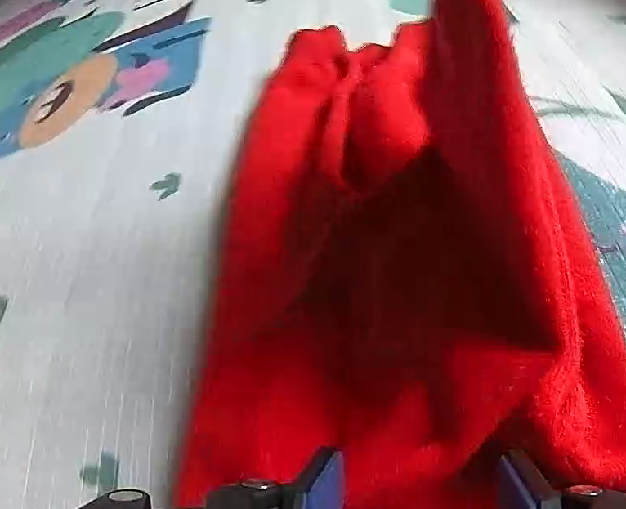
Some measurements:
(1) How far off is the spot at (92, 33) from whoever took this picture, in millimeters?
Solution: 687 millimeters.
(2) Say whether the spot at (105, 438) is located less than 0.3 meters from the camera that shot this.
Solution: Yes.
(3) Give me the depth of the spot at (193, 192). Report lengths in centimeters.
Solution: 35.6 centimeters.
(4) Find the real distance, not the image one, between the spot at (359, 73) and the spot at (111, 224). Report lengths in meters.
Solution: 0.175 meters.
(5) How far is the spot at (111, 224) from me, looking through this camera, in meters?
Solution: 0.358 meters.
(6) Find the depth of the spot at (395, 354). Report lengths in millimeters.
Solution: 201 millimeters.
